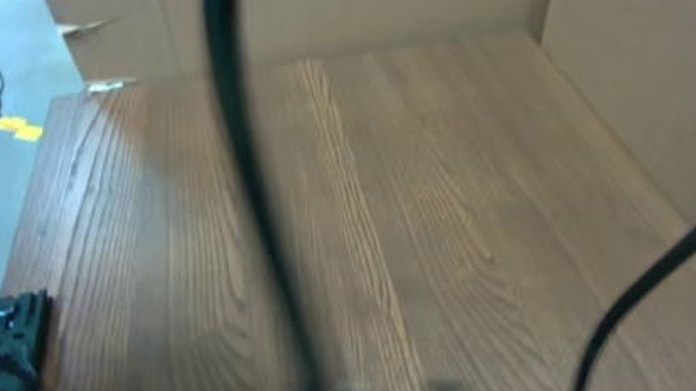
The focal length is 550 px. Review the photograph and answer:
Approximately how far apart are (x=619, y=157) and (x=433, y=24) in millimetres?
401

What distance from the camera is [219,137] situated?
2.642 ft

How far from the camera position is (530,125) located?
0.793 meters

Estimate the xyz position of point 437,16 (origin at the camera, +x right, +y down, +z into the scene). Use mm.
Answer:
(157, -312, 947)

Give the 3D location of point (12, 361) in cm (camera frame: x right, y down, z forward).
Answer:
(-30.9, 15.4, 52.3)

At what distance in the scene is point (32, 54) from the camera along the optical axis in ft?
8.814

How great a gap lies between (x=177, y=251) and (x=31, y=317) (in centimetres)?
15.9

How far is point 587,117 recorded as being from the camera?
31.49 inches

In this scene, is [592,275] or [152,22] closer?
[592,275]

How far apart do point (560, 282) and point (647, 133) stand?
0.260 m

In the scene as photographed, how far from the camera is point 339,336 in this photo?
22.38 inches

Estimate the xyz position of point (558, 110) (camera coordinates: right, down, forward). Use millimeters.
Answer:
(323, -130, 816)

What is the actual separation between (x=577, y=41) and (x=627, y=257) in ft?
1.240

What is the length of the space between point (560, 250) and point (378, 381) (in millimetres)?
270

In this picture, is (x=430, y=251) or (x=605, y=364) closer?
(x=605, y=364)

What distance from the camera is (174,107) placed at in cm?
86.2

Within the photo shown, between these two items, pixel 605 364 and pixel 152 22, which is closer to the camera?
pixel 605 364

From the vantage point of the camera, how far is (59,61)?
2629mm

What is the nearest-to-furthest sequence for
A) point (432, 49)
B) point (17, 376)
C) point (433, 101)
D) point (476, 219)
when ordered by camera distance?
point (17, 376)
point (476, 219)
point (433, 101)
point (432, 49)

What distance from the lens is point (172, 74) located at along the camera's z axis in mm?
917

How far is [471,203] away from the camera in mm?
690

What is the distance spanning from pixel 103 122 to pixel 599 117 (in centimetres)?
74.3

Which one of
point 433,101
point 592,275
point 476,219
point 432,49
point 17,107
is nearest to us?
point 592,275
